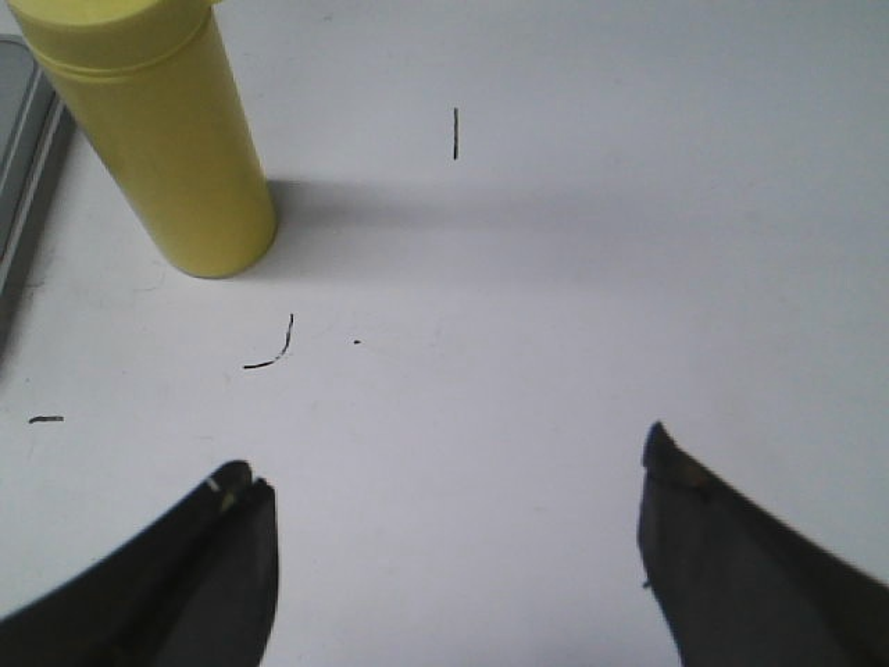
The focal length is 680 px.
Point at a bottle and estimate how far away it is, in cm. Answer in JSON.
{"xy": [140, 72], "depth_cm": 23.3}
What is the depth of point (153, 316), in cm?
34.5
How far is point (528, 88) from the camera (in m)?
0.420
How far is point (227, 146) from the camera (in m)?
0.285
